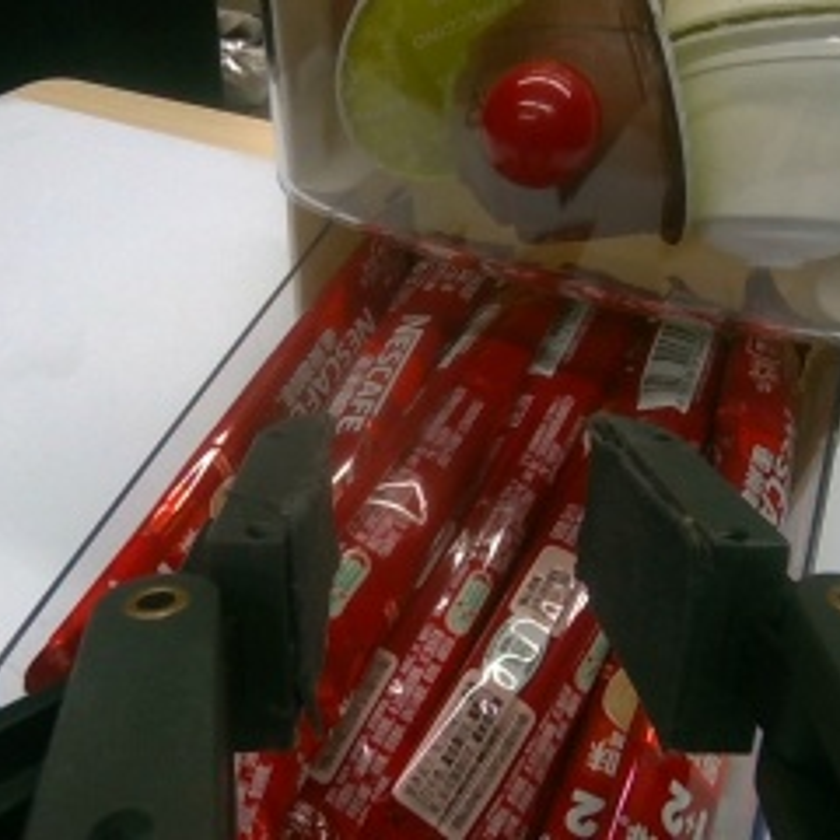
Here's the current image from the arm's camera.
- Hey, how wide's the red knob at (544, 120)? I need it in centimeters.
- 1.7 cm.
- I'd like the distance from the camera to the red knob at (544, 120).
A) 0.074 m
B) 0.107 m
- B
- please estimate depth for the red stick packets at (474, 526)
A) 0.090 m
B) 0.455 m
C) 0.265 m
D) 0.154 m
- D
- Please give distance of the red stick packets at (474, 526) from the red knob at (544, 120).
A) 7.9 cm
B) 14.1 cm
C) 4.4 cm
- A
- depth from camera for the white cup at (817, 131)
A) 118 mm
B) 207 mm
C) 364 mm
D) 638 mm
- A
